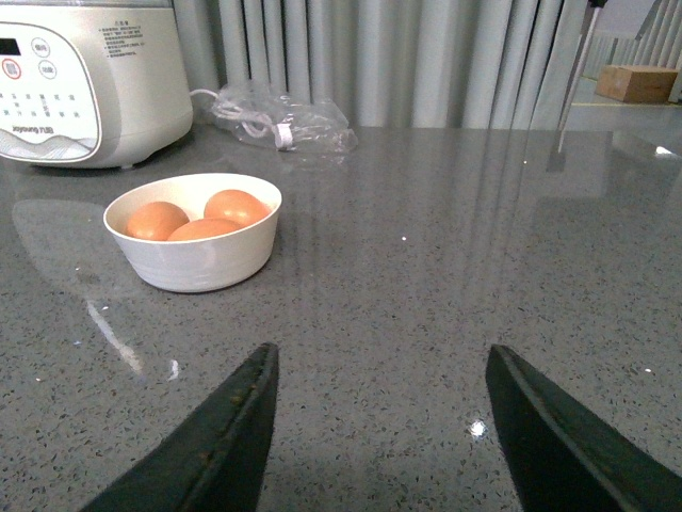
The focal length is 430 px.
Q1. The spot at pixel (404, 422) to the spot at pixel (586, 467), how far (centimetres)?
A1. 14 centimeters

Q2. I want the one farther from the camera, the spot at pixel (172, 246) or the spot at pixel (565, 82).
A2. the spot at pixel (565, 82)

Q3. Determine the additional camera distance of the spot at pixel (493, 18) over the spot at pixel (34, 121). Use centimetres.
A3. 18 centimeters

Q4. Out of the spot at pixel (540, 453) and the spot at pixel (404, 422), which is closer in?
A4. the spot at pixel (540, 453)

